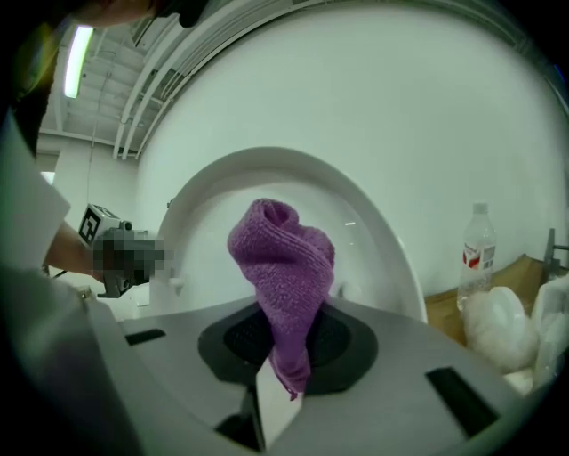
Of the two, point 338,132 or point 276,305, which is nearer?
point 276,305

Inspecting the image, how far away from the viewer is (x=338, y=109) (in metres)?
0.311

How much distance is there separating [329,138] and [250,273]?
15.67 inches

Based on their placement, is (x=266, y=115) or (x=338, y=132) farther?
(x=266, y=115)

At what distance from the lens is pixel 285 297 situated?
0.078 metres

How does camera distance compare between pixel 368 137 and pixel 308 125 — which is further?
pixel 308 125

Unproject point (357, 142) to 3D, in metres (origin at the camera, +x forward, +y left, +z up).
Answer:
(0.298, -0.188, 0.225)

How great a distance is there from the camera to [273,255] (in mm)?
82

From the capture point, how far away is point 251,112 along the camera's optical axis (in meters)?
0.433

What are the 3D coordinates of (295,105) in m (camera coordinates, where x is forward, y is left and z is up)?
(0.363, -0.030, 0.414)

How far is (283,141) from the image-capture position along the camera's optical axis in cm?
38.2

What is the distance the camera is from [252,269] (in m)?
0.083

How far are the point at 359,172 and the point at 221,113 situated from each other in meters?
0.689

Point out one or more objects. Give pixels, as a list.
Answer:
- lid [373, 222]
- water bottle [477, 250]
- cloth [283, 257]

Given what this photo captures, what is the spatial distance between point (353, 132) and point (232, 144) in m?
0.438

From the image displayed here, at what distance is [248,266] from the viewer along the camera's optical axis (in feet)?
0.275

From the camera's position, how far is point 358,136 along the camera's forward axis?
0.296m

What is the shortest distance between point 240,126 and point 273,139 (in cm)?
19.3
